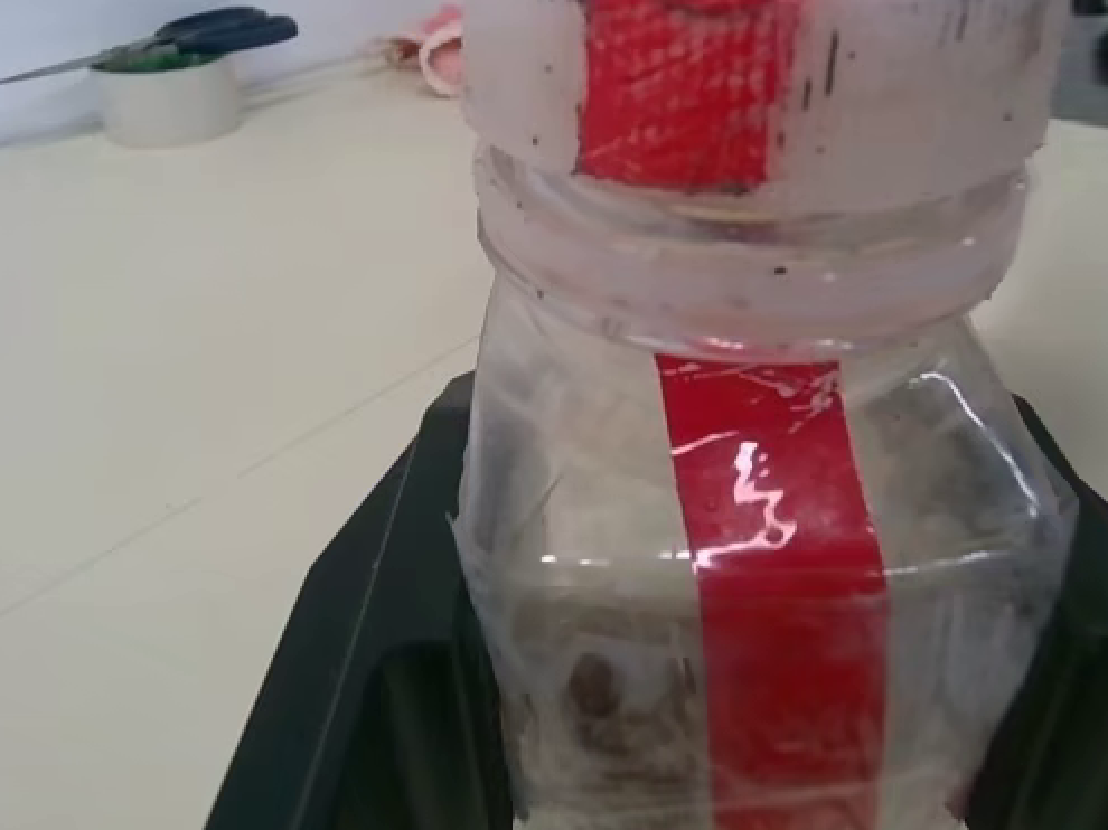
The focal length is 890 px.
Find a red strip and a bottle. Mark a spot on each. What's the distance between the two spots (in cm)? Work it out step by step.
Red strip: at (797, 692), depth: about 5.8 cm
Bottle: at (762, 529), depth: about 5.7 cm
Difference in the image plane: about 1.1 cm
Depth difference = 5.8 - 5.7 = 0.1 cm
Straight-line distance = sqrt(difference in the image plane^2 + depth difference^2) = sqrt(1.1^2 + 0.1^2) = 1.1 cm
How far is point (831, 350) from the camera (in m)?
0.061
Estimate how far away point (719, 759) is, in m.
0.061
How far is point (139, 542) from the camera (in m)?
0.251
